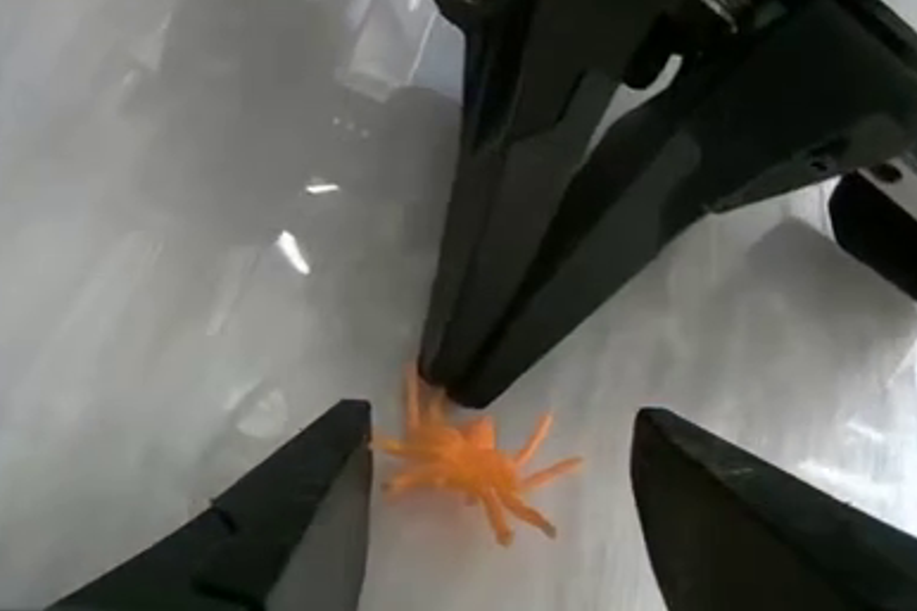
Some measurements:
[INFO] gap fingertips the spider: 0.02 meters
